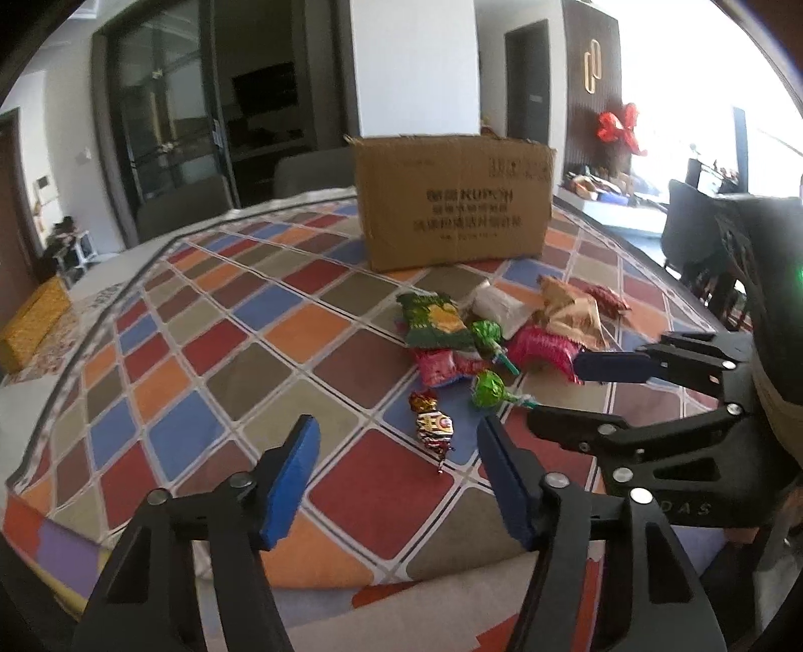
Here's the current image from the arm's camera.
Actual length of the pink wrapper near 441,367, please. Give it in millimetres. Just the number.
50
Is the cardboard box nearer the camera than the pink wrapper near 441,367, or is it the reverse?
pink wrapper
